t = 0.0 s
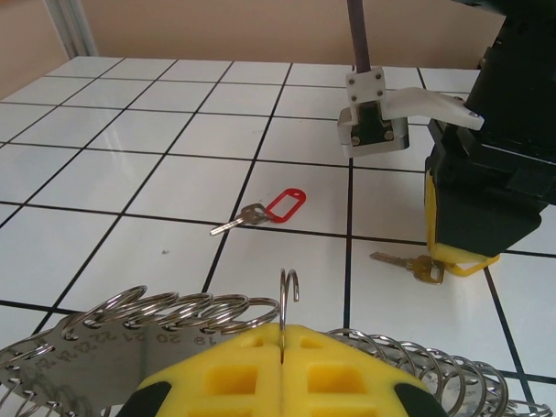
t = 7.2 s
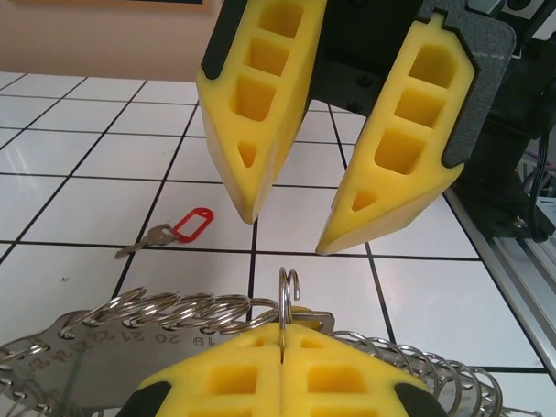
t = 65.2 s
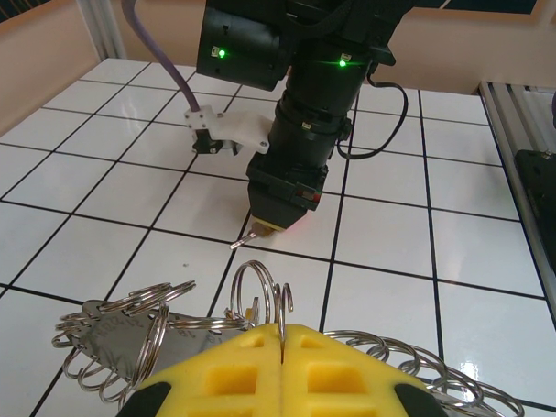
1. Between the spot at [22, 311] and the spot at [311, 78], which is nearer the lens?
The spot at [311, 78]
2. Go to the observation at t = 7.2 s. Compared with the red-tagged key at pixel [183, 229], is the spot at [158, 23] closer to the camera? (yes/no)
No
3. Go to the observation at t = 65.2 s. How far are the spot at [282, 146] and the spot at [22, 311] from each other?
0.280 meters
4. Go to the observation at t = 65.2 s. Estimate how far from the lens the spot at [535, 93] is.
0.603 meters
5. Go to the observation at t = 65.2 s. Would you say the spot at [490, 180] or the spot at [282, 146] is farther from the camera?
The spot at [490, 180]
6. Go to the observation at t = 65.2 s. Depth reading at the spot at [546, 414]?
0.265 meters
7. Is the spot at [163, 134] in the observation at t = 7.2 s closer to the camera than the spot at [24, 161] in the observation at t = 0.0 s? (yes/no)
No
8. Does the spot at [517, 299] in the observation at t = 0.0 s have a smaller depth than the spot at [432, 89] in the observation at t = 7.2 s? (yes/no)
No
